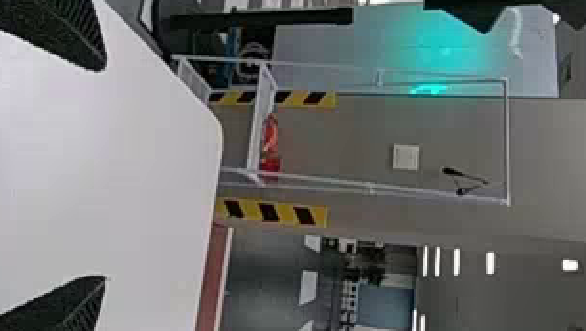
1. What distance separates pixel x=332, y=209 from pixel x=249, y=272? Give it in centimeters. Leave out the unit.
192.2
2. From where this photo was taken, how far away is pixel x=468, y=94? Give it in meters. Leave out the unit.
2.158
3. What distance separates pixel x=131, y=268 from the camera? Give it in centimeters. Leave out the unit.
39.1
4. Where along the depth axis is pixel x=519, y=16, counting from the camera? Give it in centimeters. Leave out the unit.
223.6
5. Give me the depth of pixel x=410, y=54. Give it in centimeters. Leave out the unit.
229.6
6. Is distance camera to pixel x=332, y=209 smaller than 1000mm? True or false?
false
